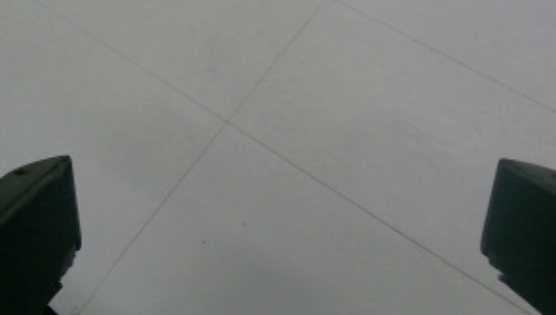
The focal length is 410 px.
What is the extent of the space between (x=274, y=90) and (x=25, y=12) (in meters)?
0.145

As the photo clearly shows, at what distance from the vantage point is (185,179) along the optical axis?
0.185 m

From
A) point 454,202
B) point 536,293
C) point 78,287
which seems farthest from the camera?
point 454,202

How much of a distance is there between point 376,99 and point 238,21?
8.3 centimetres

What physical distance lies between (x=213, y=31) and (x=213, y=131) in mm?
58

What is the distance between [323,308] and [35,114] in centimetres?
16.2

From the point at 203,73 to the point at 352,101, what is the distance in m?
0.075

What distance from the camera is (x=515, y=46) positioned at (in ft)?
0.724

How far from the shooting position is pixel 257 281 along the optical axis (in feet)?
0.564

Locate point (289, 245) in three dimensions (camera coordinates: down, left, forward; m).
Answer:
(0.038, -0.004, 0.178)

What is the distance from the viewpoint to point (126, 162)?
0.186 metres

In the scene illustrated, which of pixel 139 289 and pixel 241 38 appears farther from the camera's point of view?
pixel 241 38

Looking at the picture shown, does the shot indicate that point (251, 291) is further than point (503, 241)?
Yes

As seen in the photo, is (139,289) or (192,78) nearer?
(139,289)

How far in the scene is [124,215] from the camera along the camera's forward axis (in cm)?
17.8

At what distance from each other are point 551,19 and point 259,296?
0.207 metres

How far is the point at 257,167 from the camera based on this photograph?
19.0 cm

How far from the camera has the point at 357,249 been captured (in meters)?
0.179

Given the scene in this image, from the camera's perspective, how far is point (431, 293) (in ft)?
0.575

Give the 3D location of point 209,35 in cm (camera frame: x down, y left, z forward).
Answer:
(-6.5, 3.6, 21.4)

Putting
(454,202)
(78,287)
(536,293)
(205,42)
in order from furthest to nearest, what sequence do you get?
1. (205,42)
2. (454,202)
3. (78,287)
4. (536,293)

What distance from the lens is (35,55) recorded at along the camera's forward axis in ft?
0.667

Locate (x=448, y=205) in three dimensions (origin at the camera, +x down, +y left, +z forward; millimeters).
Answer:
(21, -74, 189)
